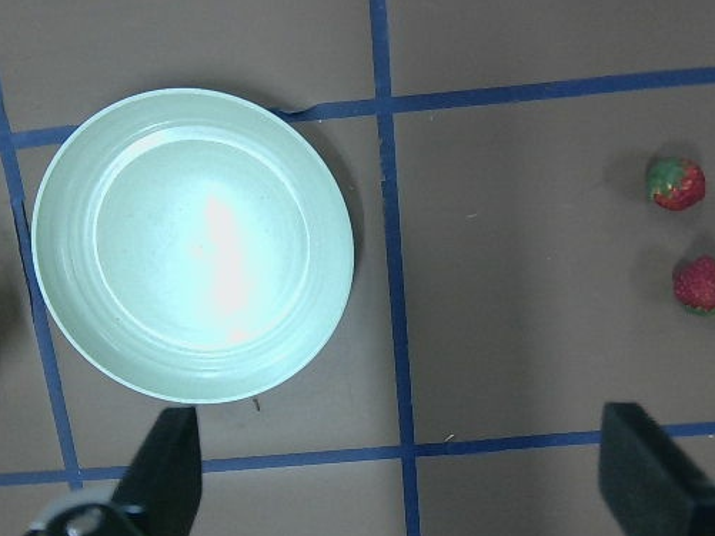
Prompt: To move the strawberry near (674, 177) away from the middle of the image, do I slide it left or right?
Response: Right.

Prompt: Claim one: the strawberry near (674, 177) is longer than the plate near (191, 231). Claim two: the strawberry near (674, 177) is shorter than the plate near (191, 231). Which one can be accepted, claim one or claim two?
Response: Claim two.

